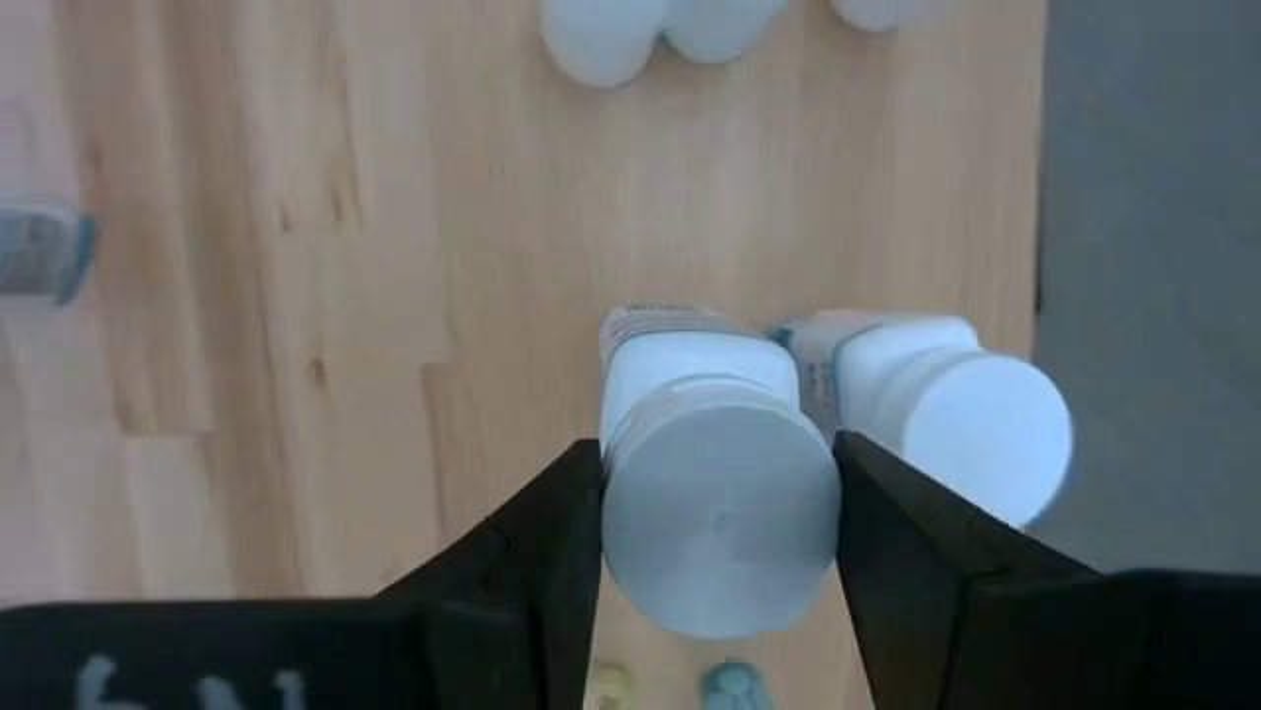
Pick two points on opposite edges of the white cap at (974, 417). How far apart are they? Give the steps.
True span ≈ 4.0 cm
Opposite edges: (901, 371), (1065, 474)
Apparent span = √((1065 − 901)² + (474 − 371)²) = 194 px
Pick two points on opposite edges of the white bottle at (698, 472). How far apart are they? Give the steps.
True span ≈ 3.3 cm
Opposite edges: (607, 472), (836, 472)
Apparent span = 836 − 607 = 229 px
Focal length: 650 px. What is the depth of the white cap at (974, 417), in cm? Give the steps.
Depth = focal length × true span ÷ apparent span = 650 × 4.0 ÷ 194 = 13.4 cm
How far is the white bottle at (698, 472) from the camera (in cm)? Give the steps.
Depth = focal length × true span ÷ apparent span = 650 × 3.3 ÷ 229 = 9.4 cm
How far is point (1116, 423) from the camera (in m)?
1.128
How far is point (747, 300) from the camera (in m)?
0.208
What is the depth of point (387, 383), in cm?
33.8
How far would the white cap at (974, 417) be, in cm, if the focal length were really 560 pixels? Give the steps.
Depth = focal length × true span ÷ apparent span = 560 × 4.0 ÷ 194 = 11.5 cm
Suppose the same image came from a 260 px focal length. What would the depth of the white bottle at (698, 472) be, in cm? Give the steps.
Depth = focal length × true span ÷ apparent span = 260 × 3.3 ÷ 229 = 3.7 cm
